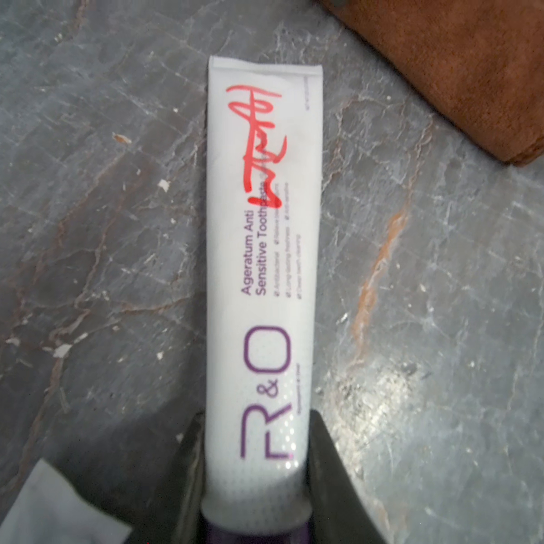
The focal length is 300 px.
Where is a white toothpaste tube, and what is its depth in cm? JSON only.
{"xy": [264, 99], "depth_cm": 12.3}
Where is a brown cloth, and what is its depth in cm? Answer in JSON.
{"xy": [539, 72], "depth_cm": 11.6}
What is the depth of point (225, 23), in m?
0.136
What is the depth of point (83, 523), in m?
0.088
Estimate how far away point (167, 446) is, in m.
0.095
